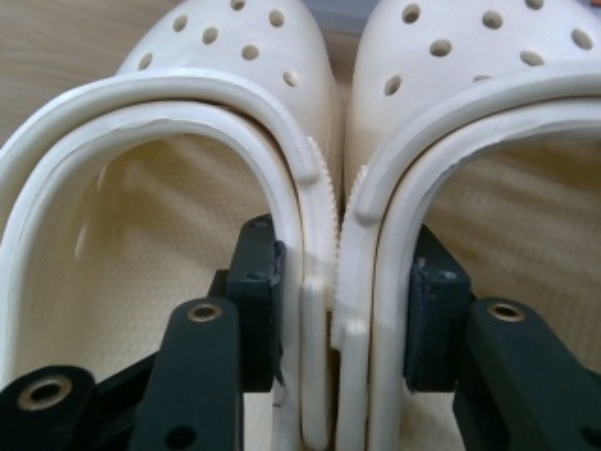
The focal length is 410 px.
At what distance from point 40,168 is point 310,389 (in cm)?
7.6

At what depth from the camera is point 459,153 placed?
0.074 m

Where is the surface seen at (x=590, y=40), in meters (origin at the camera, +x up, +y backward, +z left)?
(0.048, -0.105, -0.075)

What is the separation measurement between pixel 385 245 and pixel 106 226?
0.410 ft

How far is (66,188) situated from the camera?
0.096m

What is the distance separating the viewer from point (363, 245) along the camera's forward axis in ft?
0.265

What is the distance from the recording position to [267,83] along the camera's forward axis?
0.129 meters

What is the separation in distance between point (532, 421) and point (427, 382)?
0.030 m

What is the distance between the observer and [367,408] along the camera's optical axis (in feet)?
0.280

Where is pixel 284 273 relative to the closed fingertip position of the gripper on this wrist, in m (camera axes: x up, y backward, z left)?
(-0.004, 0.027, 0.011)

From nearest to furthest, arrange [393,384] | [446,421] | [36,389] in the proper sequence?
[36,389], [393,384], [446,421]

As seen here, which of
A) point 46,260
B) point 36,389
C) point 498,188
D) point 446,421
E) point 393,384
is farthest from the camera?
point 498,188

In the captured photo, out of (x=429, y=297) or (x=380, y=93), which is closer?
(x=429, y=297)

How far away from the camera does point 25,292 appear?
95mm

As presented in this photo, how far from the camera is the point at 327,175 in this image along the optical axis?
89mm

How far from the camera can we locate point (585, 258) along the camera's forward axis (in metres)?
0.145

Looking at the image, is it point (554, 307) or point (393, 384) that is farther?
point (554, 307)

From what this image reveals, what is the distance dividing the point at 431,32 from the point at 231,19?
0.075 meters

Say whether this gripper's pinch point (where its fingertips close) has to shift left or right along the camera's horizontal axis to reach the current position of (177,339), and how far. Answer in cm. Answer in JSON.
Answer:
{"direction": "left", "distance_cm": 2.8}

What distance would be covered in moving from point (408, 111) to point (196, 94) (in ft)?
0.159

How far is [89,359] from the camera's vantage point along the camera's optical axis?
0.522 ft

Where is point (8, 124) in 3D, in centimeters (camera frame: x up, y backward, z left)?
(7.0, -28.0, 20.3)

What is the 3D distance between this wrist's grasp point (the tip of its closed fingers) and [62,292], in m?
0.086

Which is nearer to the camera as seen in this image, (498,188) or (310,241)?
(310,241)

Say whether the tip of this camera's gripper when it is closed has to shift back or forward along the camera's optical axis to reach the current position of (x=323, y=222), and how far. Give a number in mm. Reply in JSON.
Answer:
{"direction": "back", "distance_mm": 25}

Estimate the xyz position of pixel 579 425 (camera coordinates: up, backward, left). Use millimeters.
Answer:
(-23, -48, -33)

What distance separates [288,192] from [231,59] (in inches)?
2.66
